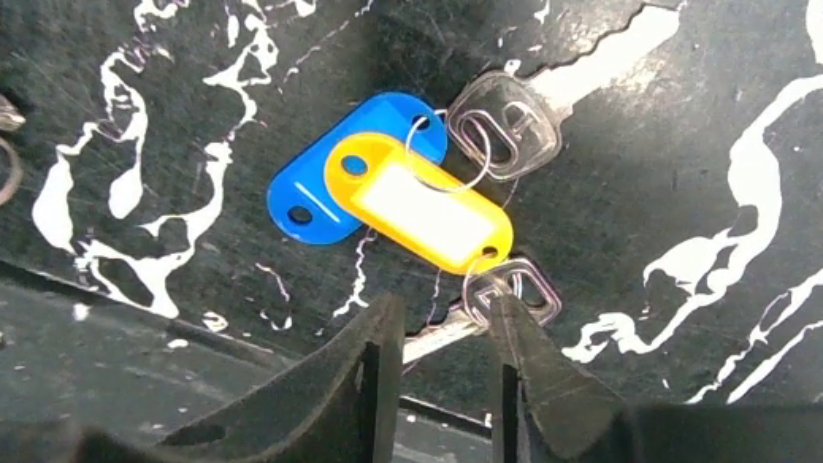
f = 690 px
Give me the range from the camera to the blue-tagged key near (306,213). In m, please.

0.166

Give me the range from the camera to the yellow key near (446,225). In m, please.

0.163

How far do I need to slide sideways to line up with the blue-tagged key near (306,213)? In m, please. Positive means left.

+0.033

